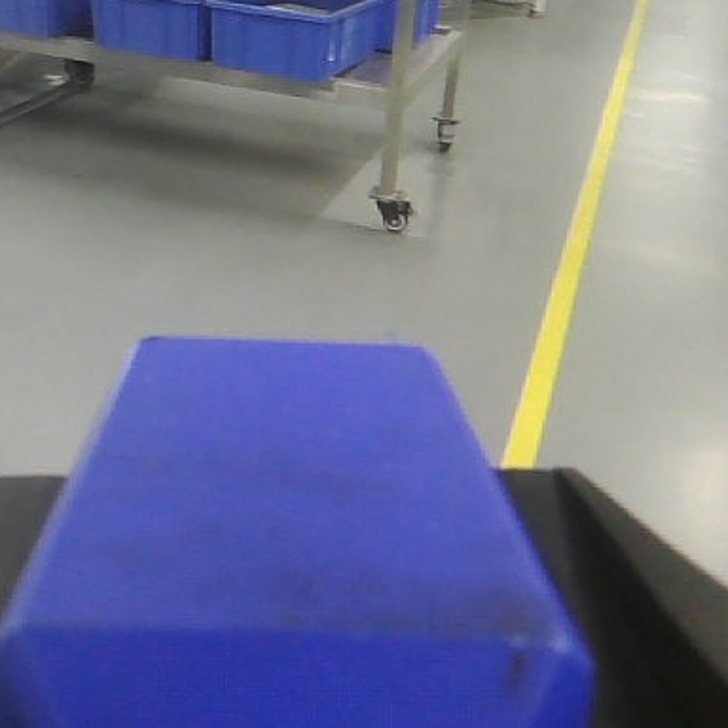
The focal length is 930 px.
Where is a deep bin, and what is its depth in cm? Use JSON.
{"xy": [306, 31], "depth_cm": 225.1}
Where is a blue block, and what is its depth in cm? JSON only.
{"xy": [285, 567], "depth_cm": 7.5}
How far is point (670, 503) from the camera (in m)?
1.540
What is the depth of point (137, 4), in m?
2.385
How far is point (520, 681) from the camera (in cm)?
6.6
